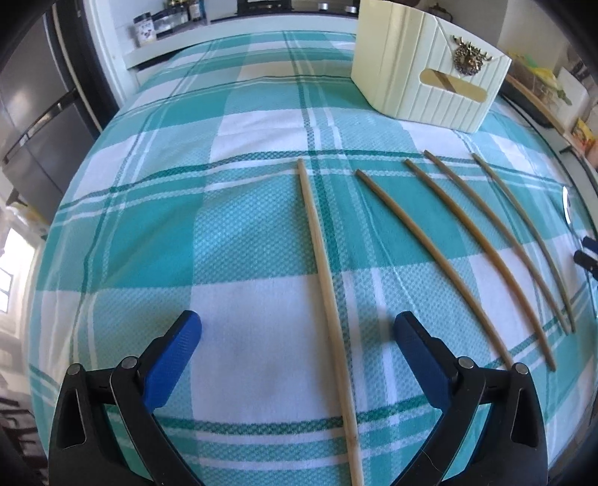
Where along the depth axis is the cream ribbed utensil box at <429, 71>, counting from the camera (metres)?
0.139
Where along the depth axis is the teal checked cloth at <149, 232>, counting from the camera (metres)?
0.132
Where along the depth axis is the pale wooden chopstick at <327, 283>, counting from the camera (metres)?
0.119
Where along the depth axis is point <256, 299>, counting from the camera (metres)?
0.115
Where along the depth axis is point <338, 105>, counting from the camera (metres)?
0.201
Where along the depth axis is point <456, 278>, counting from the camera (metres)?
0.117
